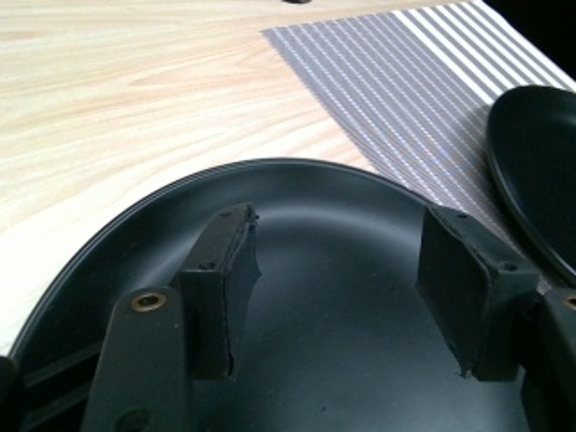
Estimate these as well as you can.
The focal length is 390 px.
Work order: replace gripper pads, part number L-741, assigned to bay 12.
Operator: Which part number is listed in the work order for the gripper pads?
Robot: The part number listed is L-741.
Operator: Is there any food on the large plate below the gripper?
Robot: No, there is no food on the large plate.
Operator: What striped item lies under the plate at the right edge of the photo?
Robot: Placemat
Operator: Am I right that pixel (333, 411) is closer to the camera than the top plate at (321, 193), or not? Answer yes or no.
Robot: Yes
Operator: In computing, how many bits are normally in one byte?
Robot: Eight bits
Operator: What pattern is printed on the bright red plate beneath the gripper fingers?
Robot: The plate is black and plain.
